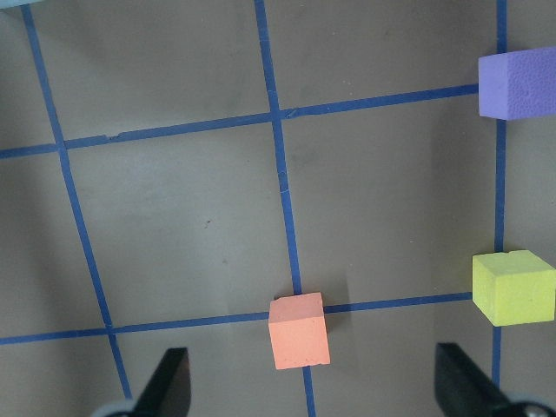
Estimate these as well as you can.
distance gripper fingertips→the block at x=296, y=317? Report lengths in inches. No need to be exact.
Answer: 11 in
